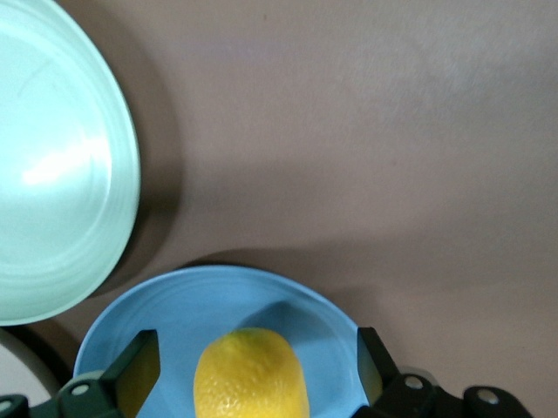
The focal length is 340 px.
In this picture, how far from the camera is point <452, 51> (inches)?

6.7 inches

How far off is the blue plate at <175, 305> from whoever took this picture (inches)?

8.1 inches

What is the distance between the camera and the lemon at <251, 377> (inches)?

6.5 inches

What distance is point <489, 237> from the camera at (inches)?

7.5 inches

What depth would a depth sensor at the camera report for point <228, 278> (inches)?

7.6 inches

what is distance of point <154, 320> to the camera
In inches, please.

8.3 inches

